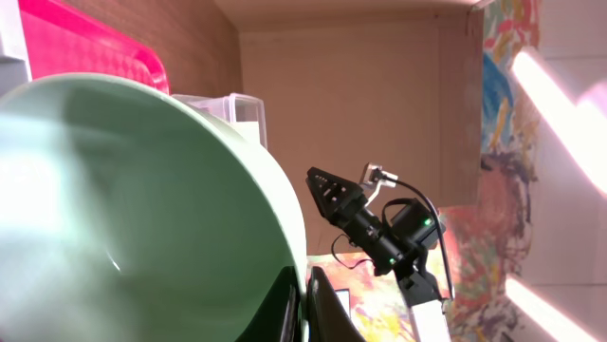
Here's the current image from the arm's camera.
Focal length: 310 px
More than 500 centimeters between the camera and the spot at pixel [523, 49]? no
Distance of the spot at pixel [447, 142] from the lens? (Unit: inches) Depth: 39.0 inches.
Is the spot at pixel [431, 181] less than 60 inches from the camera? yes
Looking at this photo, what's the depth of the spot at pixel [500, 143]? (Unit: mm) Around 2202 millimeters.
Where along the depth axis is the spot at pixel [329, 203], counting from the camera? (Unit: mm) Somewhere near 479 millimeters.
